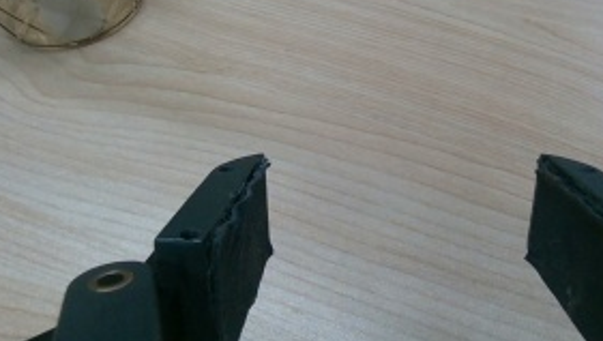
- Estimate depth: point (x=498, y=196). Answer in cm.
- Around 16.9 cm.
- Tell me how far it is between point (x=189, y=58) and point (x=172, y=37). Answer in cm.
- 2.0 cm
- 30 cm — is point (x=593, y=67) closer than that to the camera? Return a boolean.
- True
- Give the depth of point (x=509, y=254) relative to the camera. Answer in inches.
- Somewhere near 6.1 in.
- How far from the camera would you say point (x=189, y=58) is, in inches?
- 9.0 in.
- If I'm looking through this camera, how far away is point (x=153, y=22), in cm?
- The depth is 24.7 cm.
